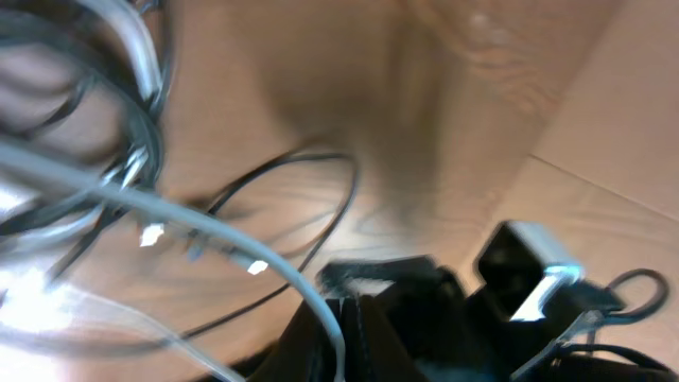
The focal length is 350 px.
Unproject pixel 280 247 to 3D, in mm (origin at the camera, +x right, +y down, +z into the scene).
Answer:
(-58, 53, 324)

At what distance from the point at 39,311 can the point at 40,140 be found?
107 mm

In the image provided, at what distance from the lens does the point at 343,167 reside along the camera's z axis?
0.329 metres

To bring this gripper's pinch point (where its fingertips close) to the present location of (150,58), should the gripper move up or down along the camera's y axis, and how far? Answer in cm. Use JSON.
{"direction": "up", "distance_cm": 10.0}

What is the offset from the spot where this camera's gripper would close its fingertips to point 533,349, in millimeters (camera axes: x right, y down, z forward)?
(106, 53, 93)

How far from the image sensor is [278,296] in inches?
14.35

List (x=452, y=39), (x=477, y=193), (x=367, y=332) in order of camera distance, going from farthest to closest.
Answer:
(x=477, y=193) > (x=452, y=39) > (x=367, y=332)

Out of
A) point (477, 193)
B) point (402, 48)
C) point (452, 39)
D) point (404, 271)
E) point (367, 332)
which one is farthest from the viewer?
point (477, 193)

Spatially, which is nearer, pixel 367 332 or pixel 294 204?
pixel 367 332

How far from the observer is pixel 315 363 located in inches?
2.45

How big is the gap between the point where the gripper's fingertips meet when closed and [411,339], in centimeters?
13.6

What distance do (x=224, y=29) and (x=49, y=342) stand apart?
0.217m

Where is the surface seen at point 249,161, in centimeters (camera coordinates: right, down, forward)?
(-6.7, -2.1, 24.8)

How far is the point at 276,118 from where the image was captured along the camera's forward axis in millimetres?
245

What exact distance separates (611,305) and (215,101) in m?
0.249

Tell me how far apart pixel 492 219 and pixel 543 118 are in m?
0.265

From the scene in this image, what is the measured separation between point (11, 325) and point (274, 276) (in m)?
0.191

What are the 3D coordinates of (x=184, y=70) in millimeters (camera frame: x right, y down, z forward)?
(-86, -66, 186)

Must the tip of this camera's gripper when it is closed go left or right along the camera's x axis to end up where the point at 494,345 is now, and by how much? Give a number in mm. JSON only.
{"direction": "right", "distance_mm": 85}

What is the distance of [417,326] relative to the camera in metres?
0.215

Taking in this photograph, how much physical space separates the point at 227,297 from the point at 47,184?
0.177 m

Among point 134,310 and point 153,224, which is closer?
point 153,224

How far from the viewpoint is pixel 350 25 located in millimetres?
249

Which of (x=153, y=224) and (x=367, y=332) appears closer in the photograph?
(x=367, y=332)

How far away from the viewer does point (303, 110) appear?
25.9cm

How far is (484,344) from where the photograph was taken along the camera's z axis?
0.609 feet

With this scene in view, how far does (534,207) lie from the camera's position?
31.71 inches
